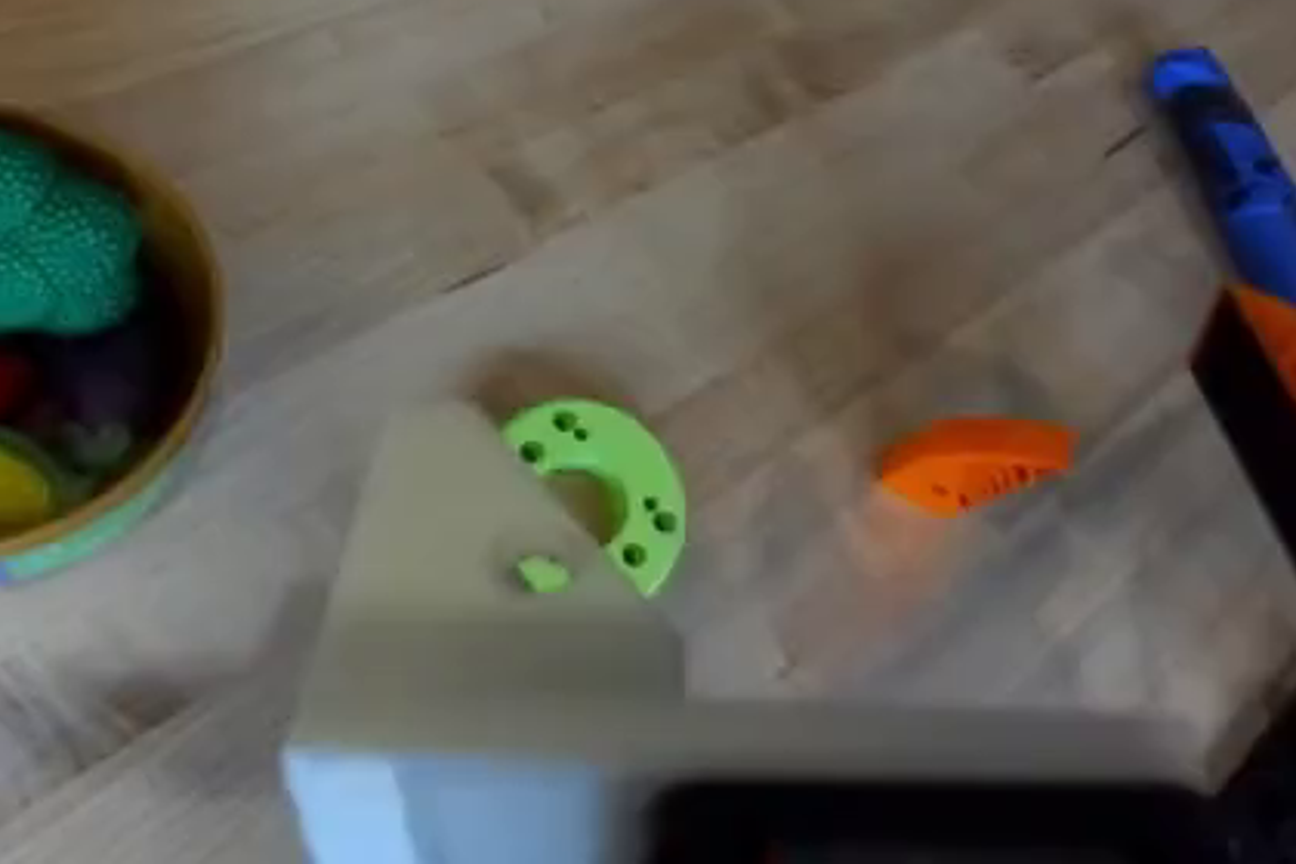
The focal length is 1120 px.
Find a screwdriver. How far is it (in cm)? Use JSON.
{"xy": [1254, 192], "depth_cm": 68.9}
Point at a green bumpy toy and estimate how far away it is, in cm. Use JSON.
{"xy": [7, 226], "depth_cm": 33.9}
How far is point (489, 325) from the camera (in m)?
0.503
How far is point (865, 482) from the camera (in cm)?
53.9
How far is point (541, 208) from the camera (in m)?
0.542
